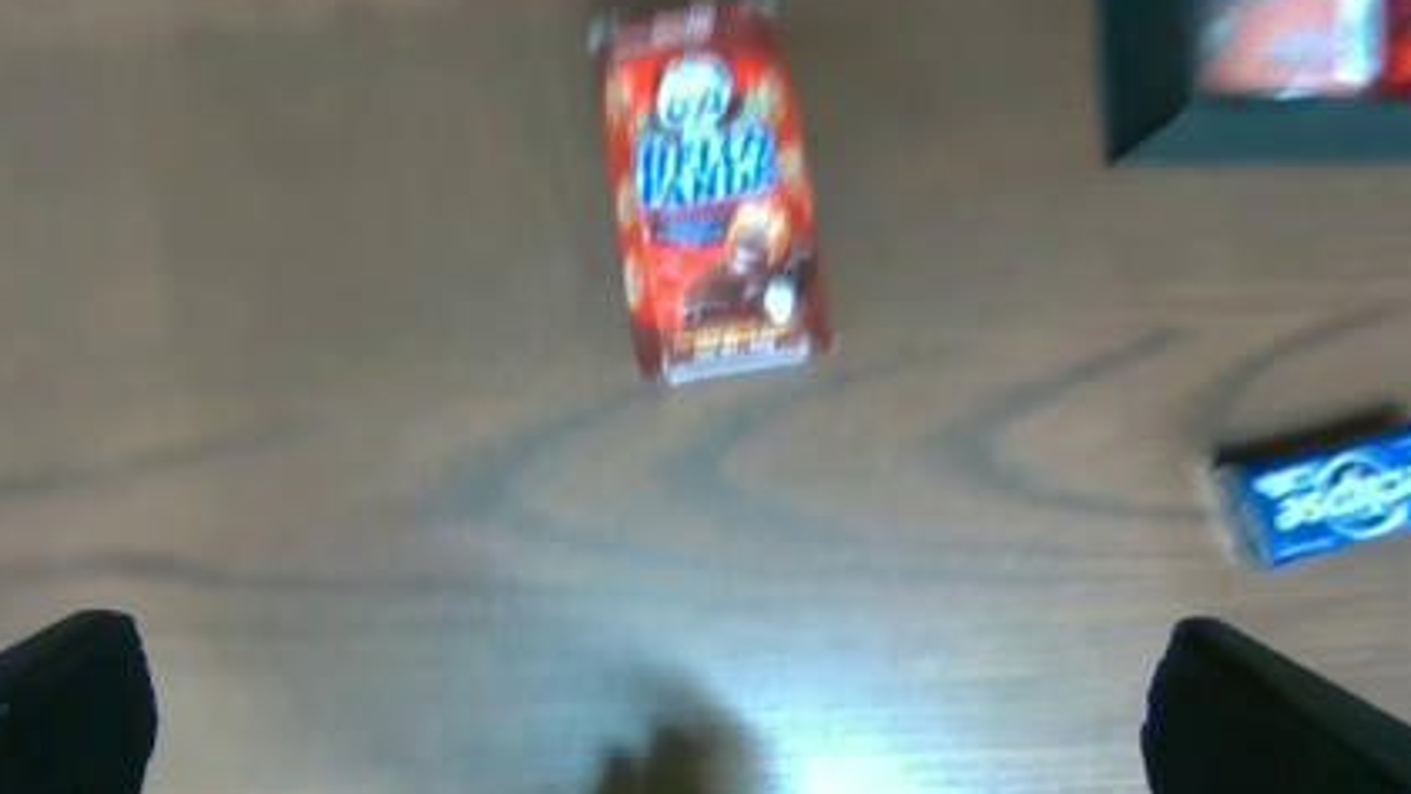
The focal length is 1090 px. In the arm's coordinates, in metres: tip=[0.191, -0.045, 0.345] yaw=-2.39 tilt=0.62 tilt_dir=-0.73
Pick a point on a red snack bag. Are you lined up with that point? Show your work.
Red snack bag: at (715, 216)
Going straight down, the gripper lands at: (687, 511)
Error right in the picture ≈ 0.012 m
Error up in the picture ≈ 0.114 m
Picture right, in the arm's axes = (cos(yaw), sin(yaw)) = (cos(-2.39), sin(-2.39)) = (-0.731, -0.683)
Picture up, in the arm's axes = (-sin(yaw), cos(yaw)) = (0.683, -0.731)
Move = error right · picture right + error up · picture up = 0.012 · (-0.731, -0.683) + 0.114 · (0.683, -0.731) = (0.069, -0.092) m
Goal = tip + move = (0.191, -0.045) + (0.069, -0.092) = (0.260, -0.137) m
Length of the move = √(0.069² + (-0.092)²) = 0.115 m
Lined up (within 0.02 m)? 0.115 ≥ 0.02, so no
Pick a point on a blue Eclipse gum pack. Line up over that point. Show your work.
Blue Eclipse gum pack: at (1362, 487)
Going straight down, the gripper lands at: (687, 511)
Error right in the picture ≈ 0.256 m
Error up in the picture ≈ 0.011 m
Picture right, in the arm's axes = (cos(yaw), sin(yaw)) = (cos(-2.39), sin(-2.39)) = (-0.731, -0.683)
Picture up, in the arm's axes = (-sin(yaw), cos(yaw)) = (0.683, -0.731)
Move = error right · picture right + error up · picture up = 0.256 · (-0.731, -0.683) + 0.011 · (0.683, -0.731) = (-0.180, -0.183) m
Goal = tip + move = (0.191, -0.045) + (-0.180, -0.183) = (0.011, -0.228) m
Length of the move = √((-0.180)² + (-0.183)²) = 0.257 m
Already lined up (within 0.02 m)? 0.257 ≥ 0.02, so no
